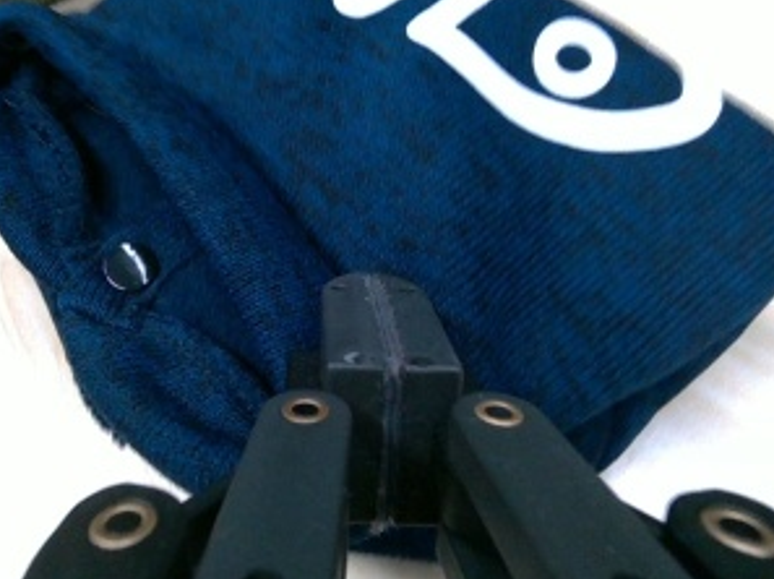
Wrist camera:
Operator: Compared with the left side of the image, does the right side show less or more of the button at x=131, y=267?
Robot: Less
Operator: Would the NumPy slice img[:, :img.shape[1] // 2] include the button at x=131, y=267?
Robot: Yes
